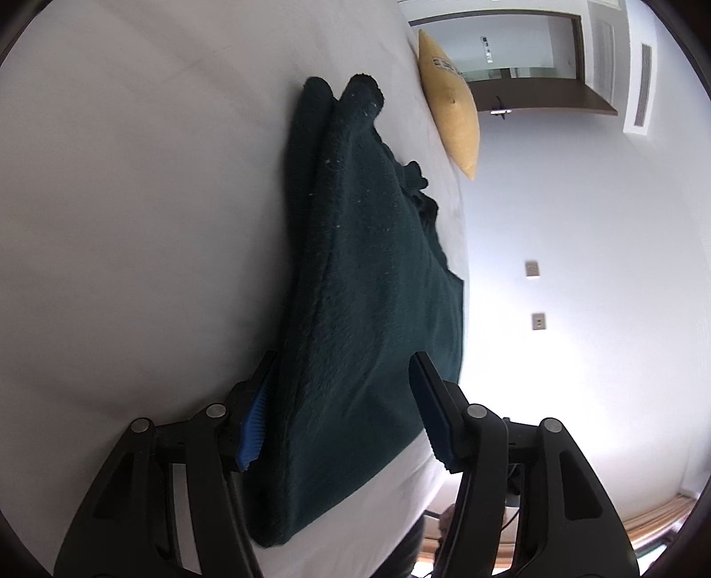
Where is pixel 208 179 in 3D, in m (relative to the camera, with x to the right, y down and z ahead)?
(-0.053, -0.040, 0.088)

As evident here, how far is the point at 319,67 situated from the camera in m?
0.157

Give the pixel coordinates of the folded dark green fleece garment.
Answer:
[369, 285]

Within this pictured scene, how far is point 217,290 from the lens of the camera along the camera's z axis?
0.092 m

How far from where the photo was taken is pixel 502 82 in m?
1.901

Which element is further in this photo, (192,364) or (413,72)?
(413,72)

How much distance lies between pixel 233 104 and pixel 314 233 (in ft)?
0.237

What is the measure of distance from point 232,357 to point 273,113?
0.119 metres

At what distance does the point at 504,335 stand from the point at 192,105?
6.245 ft

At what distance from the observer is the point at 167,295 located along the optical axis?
7.4cm

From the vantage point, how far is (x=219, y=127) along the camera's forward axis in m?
0.089

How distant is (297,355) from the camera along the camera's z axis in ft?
0.353

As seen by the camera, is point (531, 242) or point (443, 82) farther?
point (531, 242)

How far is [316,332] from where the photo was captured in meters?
0.113

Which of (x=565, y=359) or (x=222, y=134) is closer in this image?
(x=222, y=134)

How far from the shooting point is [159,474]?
53 mm

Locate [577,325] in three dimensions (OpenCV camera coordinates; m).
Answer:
(1.498, 0.261, 1.323)

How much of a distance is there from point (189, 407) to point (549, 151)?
8.641 feet
